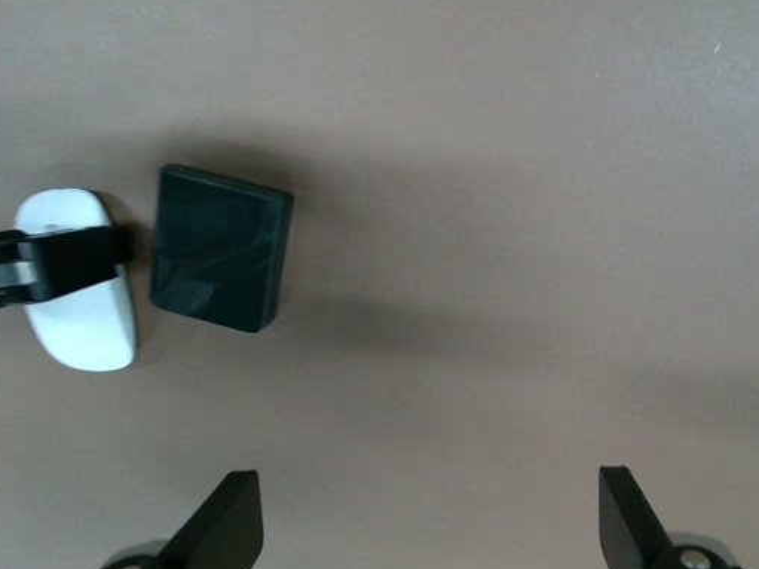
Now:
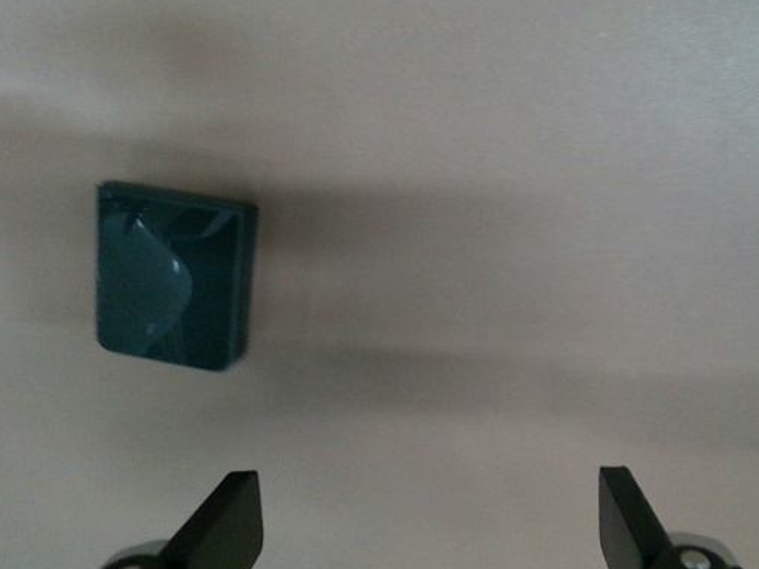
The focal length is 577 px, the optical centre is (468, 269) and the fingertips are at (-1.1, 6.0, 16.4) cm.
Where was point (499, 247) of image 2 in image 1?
[502, 227]
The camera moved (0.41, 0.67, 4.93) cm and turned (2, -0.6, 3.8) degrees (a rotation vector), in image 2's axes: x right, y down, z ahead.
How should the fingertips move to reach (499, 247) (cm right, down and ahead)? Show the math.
In image 1: (502, 227)
Lens distortion: small
Corrected for the turn = (502, 227) rotated by (-2, 0.6, -3.8) degrees = (506, 245)
Disparity in x = 506 - 499 = 7 px, too small to triangulate
Estimated depth ≈ 26.3 cm
Right of the camera = (x - centre x) × depth / focal length = (499 - 468) × 26.3 / 577 = 1.4 cm
Down from the camera = (y - centre y) × depth / focal length = (247 - 269) × 26.3 / 577 = -1.0 cm
From the fingertips = (right, down, depth) - fingertips = (1.4, -1.0, 26.3) - (-1.1, 6.0, 16.4) = (2.5, -7.0, 9.9) cm
Is that point where the fingertips would close? no
